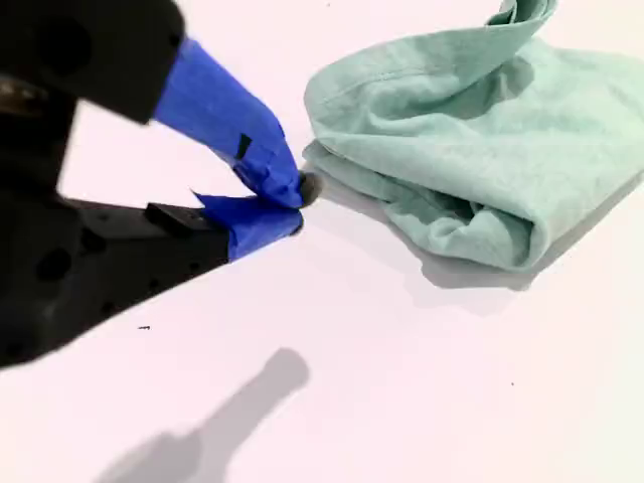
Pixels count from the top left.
Where along the depth axis is the surface at 393,139, counting from the camera? Use a full sentence.
Answer: The distance between the camera and the surface at 393,139 comes out to 9.5 cm.
Find the t-shirt and give the pixel.
Answer: 473,140
